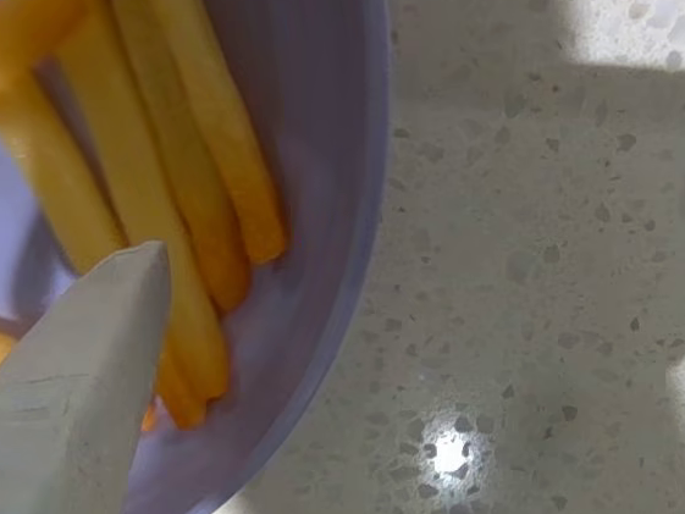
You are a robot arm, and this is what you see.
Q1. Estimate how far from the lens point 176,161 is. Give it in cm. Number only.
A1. 13.9

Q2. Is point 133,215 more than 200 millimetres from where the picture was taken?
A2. No.

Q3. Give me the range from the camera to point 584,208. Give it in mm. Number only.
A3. 143

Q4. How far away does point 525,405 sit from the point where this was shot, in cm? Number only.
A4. 15.9

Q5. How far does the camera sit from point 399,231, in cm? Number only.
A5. 14.9

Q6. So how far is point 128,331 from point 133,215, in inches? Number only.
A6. 1.6

